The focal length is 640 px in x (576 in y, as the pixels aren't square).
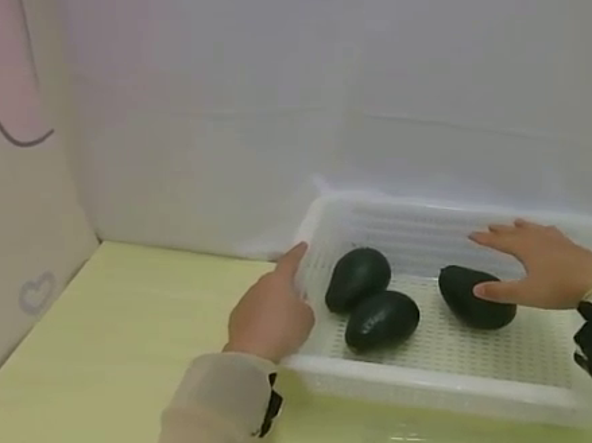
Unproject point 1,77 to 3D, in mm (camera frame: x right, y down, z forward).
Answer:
(-268, -148, 620)

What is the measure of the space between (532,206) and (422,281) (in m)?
0.149

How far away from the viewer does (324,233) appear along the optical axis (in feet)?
2.279

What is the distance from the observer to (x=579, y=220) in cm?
63.9

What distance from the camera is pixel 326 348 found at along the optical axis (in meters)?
0.663

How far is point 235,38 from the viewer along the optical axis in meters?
0.655

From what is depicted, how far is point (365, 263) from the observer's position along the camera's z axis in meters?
0.704

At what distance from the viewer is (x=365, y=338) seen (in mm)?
635

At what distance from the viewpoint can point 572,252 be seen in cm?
50.5

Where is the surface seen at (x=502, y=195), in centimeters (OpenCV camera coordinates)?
(21.5, -3.0, 65.1)

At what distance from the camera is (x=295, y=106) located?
673 millimetres

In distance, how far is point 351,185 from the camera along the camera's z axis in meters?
0.697

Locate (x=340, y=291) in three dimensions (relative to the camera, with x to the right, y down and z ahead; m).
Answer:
(0.049, 0.083, 0.690)

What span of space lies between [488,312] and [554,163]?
0.607 ft
